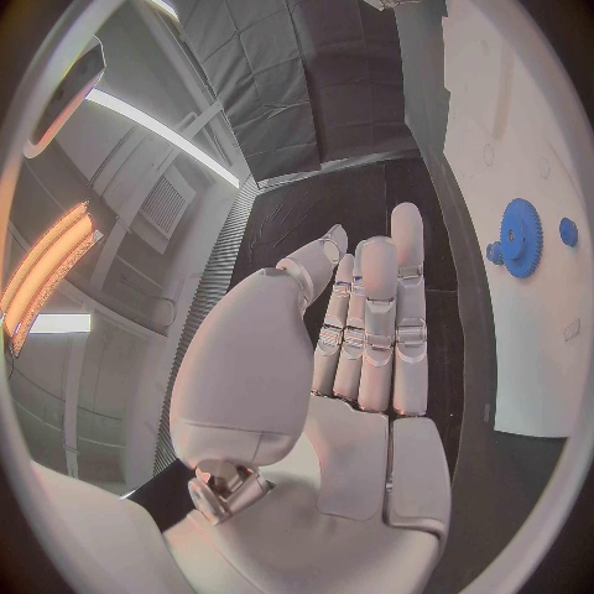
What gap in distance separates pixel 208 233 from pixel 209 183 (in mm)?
818

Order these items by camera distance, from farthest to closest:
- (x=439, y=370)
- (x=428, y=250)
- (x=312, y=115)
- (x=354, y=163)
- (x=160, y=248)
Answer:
(x=160, y=248) → (x=354, y=163) → (x=312, y=115) → (x=428, y=250) → (x=439, y=370)

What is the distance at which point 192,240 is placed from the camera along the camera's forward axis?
1664 mm

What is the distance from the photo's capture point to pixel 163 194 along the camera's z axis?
55.83 inches

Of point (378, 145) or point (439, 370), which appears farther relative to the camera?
point (378, 145)

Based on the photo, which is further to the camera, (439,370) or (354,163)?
(354,163)

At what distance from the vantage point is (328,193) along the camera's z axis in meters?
1.036

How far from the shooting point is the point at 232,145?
2.086 m

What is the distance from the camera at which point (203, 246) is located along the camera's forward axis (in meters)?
1.600

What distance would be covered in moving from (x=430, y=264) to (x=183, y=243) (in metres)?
2.237

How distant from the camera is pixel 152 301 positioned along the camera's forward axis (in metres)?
1.400

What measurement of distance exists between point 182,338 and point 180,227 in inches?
45.48

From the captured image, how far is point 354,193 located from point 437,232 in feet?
1.697

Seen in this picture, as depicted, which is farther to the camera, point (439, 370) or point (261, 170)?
point (261, 170)

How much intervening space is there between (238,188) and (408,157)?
178.1cm

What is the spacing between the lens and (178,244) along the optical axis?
5.440ft

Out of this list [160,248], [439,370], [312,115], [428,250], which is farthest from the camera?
[160,248]

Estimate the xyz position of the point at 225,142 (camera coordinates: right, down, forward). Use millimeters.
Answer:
(-1128, -1913, 2034)

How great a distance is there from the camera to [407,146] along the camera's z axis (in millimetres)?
798

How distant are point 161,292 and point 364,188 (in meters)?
2.042

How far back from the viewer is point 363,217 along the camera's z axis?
2.816 ft

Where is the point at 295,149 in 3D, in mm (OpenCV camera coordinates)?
(-30, -860, 1038)

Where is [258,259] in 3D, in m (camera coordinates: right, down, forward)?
(-0.282, -0.214, 1.122)
